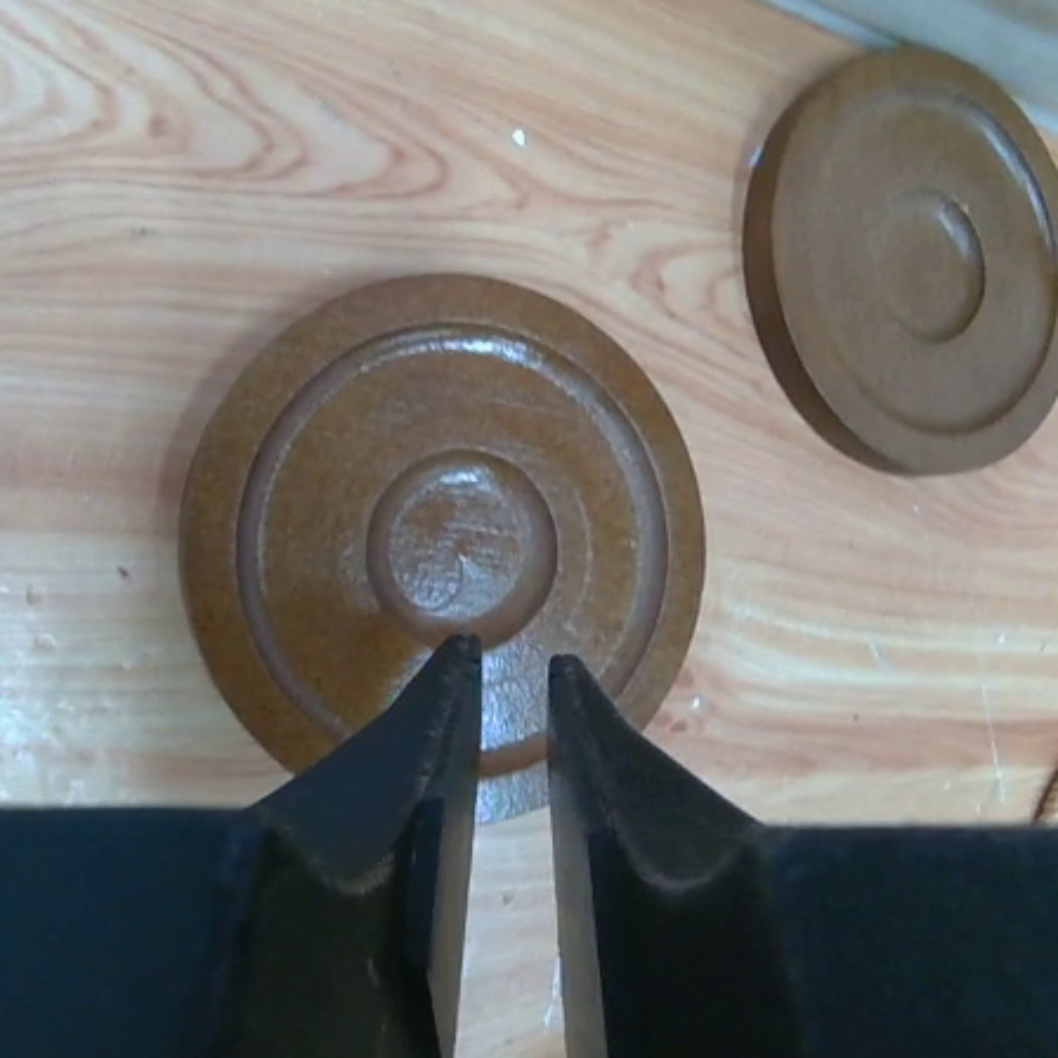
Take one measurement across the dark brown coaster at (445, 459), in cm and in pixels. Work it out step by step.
Physical size ≈ 10.8 cm
Opposite edges: (193, 471), (697, 605)
Size in pixels = √((697 - 193)² + (605 - 471)²) = 522 px
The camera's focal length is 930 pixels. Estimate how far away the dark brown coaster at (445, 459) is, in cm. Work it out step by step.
Depth = focal length × physical size / size in pixels = 930 × 10.8 / 522 = 19.2 cm
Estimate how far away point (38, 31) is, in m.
0.16
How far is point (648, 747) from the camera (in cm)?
9.9
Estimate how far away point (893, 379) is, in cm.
23.3
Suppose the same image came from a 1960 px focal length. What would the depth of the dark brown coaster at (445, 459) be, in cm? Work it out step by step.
Depth = focal length × physical size / size in pixels = 1960 × 10.8 / 522 = 40.6 cm
